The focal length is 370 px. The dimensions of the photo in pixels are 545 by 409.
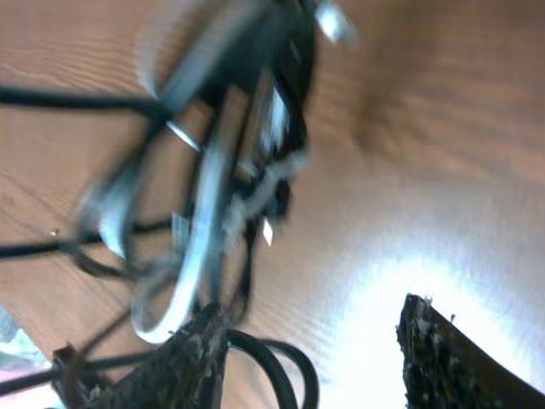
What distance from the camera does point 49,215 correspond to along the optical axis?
2.007 ft

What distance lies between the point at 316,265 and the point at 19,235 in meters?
0.626

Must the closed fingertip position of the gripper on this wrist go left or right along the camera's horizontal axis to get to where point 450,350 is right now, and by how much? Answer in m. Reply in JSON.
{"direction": "right", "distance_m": 0.024}

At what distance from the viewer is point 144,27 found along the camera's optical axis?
0.425 meters

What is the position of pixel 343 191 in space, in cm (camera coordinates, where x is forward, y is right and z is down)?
(27.5, 5.4, -1.0)

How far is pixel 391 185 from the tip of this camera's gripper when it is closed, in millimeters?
180

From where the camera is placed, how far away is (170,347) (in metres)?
0.072

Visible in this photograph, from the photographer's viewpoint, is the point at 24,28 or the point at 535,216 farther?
the point at 24,28

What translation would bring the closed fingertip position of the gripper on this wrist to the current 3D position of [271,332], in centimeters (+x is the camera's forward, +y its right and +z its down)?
(23.3, -0.8, 7.9)

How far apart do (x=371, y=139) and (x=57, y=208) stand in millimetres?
521

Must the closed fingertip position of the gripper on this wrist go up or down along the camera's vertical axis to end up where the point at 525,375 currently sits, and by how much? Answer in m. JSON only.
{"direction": "down", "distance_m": 0.067}

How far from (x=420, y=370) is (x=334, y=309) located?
217mm

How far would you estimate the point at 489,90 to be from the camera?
8.22 inches

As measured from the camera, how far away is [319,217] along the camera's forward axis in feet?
0.952

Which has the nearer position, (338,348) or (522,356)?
(522,356)

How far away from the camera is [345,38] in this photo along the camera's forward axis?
26.8cm

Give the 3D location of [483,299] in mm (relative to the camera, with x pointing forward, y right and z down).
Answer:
(217, 130, 59)

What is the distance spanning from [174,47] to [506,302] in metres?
0.379

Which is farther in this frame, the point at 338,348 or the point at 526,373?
the point at 338,348

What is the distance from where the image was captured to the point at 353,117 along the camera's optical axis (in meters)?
0.267

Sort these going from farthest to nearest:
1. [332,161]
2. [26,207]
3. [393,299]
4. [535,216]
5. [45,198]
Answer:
[26,207] > [45,198] > [332,161] > [393,299] > [535,216]

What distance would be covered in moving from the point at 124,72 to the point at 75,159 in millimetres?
165

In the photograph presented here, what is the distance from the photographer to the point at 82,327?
560mm

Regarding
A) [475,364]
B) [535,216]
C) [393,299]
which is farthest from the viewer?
[393,299]

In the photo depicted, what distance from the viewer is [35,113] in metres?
0.624

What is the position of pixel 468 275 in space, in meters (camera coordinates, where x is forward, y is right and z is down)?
(0.222, 0.124, 0.045)

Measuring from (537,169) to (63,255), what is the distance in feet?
2.029
